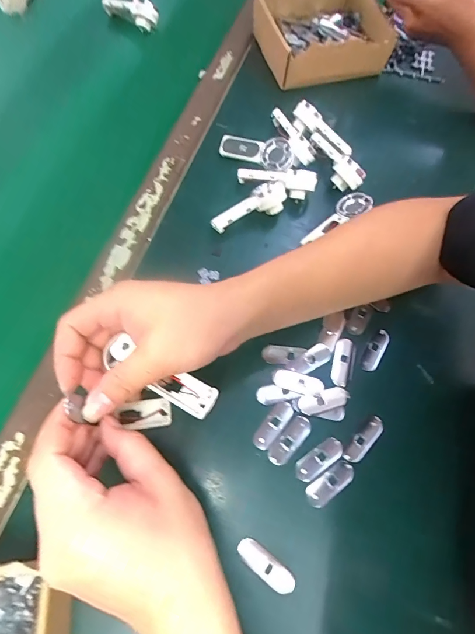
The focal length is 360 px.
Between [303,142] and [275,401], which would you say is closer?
[275,401]

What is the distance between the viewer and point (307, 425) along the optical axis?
1.123 ft

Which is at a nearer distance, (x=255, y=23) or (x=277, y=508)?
(x=277, y=508)

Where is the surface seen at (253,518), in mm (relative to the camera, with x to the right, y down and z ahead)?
(14, 177, 316)

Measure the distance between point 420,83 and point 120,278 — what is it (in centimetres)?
53.0

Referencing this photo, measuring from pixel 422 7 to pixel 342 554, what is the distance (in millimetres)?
628

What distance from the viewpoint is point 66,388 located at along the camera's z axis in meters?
0.258

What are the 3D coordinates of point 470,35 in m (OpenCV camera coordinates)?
(0.330, -0.398, 0.508)

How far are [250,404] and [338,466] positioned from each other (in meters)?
0.099

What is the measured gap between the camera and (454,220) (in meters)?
0.322

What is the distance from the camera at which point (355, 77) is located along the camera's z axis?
0.532m

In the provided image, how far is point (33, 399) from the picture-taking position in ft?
1.120

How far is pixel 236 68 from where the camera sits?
519 mm

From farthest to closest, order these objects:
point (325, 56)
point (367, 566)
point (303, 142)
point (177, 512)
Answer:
1. point (325, 56)
2. point (303, 142)
3. point (367, 566)
4. point (177, 512)

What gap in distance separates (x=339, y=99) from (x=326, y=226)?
0.256 m

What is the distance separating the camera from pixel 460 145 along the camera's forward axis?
0.560 meters

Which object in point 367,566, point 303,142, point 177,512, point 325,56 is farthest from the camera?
point 325,56

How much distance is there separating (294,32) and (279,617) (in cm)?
69.0

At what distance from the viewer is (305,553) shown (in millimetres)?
304

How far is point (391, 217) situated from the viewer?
33.8 cm

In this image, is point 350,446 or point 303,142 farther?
point 303,142

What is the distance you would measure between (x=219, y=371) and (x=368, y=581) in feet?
0.709

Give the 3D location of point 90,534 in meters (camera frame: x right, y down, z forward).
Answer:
(-0.075, 0.111, 0.182)
